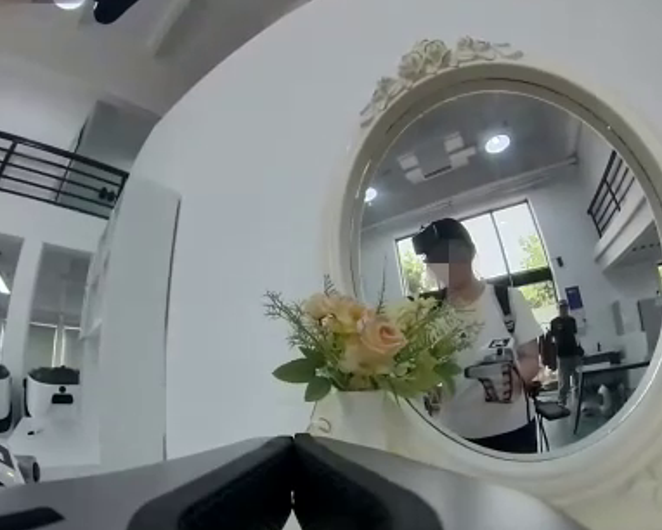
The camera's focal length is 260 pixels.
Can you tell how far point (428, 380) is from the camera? From the lens, point (428, 380) is about 25.8 cm away.
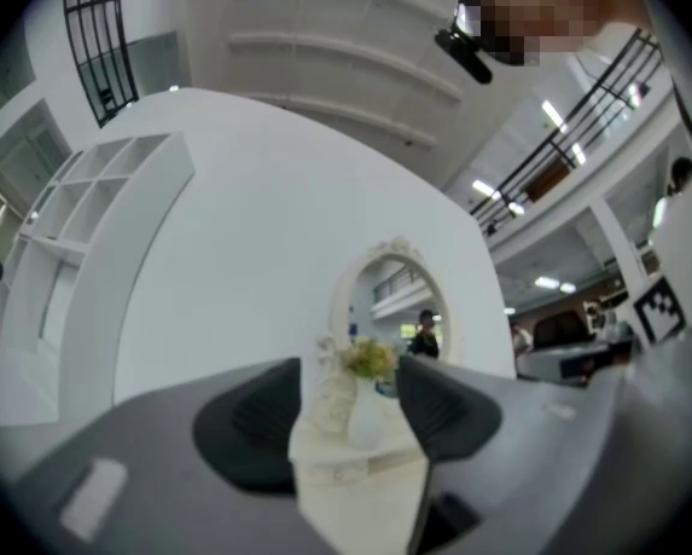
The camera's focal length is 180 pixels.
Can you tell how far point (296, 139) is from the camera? From the lens, point (296, 139) is about 101.2 cm away.
